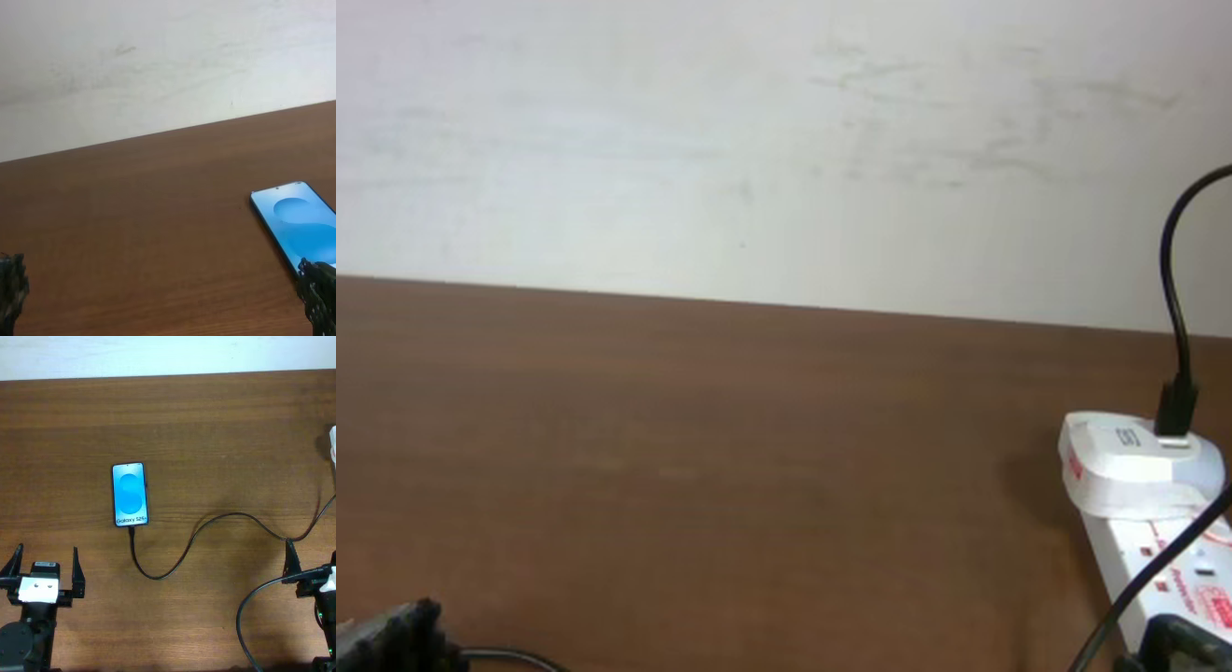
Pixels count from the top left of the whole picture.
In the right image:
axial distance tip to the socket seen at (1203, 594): 17.2 cm
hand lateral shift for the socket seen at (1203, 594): 17.4 cm right
